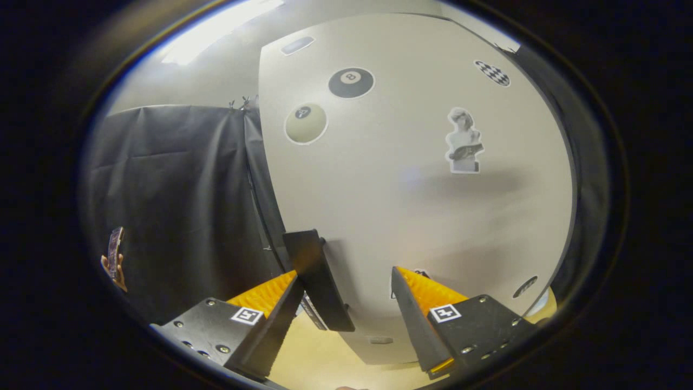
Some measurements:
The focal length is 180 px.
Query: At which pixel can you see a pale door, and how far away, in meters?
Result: (411, 206), 0.125 m
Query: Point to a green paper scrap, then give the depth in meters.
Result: I can't see the green paper scrap here.
